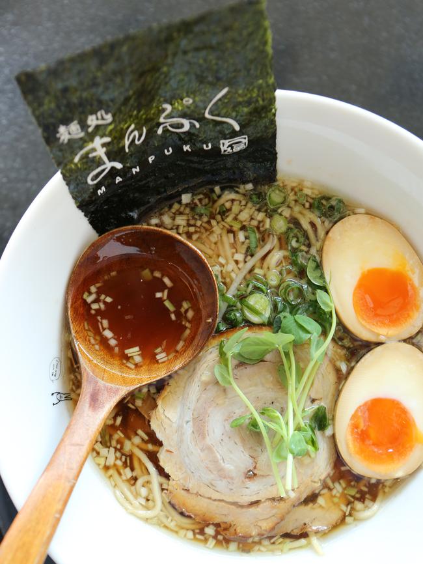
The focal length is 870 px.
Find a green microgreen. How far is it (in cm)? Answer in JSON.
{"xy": [292, 378], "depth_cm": 36.6}
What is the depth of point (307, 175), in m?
0.396
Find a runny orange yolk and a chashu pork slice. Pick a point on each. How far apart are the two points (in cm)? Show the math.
Runny orange yolk: at (382, 433), depth ~ 37.9 cm
Chashu pork slice: at (235, 454), depth ~ 38.5 cm
Offset across the image ~ 6.5 cm
Depth offset = 38.5 - 37.9 = 0.6 cm
Distance = sqrt(offset across the image**2 + depth offset**2) = sqrt(6.5**2 + 0.6**2) = 6.5 cm
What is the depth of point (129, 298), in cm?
38.4
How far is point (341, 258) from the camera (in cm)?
38.7
